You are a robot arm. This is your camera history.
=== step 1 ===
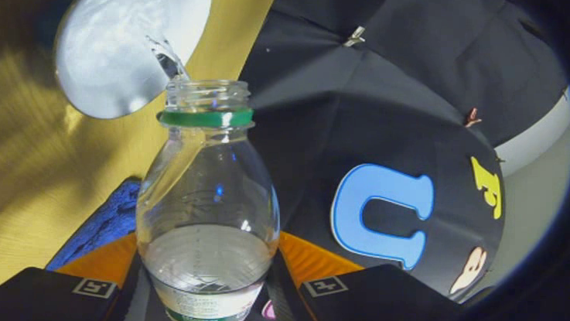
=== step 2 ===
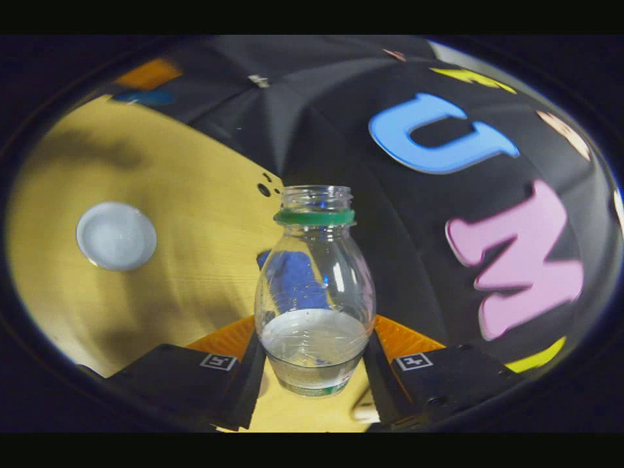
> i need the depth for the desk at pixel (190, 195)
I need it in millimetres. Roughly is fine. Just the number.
309
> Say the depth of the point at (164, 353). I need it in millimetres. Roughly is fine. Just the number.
63
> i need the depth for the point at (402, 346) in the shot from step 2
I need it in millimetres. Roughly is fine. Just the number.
87
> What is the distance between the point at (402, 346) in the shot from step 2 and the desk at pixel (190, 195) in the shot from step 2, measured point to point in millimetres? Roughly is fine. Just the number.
359
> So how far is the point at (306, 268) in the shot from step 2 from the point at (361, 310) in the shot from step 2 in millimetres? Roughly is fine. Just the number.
35
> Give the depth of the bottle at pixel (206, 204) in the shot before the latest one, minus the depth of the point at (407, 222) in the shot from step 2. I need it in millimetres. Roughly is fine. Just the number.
-376
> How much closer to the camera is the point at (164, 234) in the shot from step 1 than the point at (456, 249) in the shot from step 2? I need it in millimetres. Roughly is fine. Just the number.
288
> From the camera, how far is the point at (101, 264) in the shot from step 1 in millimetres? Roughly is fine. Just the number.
80
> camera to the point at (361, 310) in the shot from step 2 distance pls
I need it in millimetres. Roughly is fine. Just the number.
92
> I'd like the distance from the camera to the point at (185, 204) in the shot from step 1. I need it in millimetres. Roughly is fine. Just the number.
87
